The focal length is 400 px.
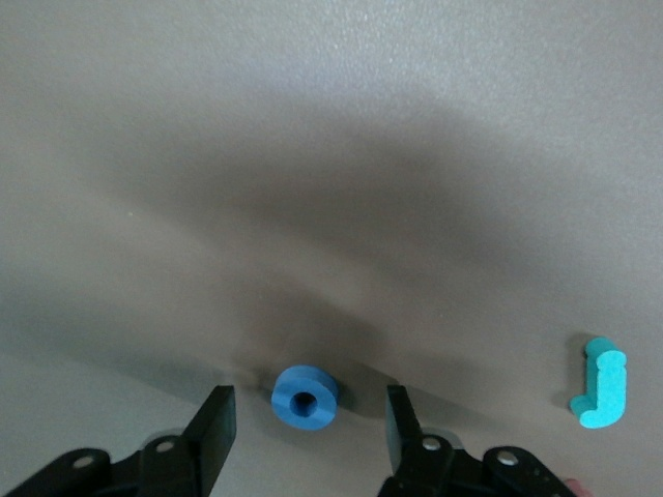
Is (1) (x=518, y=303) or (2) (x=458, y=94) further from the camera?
(1) (x=518, y=303)

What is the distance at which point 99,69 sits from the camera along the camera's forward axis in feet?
0.41

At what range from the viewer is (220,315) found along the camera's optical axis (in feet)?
0.49

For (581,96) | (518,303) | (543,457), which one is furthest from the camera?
(543,457)

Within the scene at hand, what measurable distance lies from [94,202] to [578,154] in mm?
160

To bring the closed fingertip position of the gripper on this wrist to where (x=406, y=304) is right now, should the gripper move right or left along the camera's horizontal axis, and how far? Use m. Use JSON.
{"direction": "right", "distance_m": 0.036}

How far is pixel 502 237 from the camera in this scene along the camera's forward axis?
0.13 meters

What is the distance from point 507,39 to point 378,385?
0.12m

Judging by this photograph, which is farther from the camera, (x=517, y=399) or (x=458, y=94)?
(x=517, y=399)

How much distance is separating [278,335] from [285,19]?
10.6 cm

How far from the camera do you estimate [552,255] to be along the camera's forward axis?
13.3cm

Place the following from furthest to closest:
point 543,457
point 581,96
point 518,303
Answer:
point 543,457, point 518,303, point 581,96

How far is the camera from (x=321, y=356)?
15.4cm

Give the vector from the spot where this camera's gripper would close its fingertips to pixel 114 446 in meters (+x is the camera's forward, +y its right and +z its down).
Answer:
(0.015, -0.089, 0.025)

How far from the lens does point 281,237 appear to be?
0.14 m

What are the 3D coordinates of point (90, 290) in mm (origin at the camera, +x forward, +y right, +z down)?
(152, -93, 14)

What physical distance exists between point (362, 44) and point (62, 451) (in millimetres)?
212

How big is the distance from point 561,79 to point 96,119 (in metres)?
0.14

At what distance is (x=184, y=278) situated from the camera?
5.78 inches

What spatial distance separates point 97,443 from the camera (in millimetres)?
179

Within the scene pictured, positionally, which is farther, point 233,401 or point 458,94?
point 233,401

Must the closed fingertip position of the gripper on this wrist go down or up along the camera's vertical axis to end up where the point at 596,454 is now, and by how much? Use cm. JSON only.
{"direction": "down", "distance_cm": 1.8}

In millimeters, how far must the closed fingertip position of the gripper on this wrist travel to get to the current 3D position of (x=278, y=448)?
27

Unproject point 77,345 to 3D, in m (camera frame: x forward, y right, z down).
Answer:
(0.161, -0.104, 0.037)

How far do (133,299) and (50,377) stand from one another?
5.8 cm

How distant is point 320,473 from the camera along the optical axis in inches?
6.88

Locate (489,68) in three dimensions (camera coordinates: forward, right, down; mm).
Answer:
(116, 45, -54)
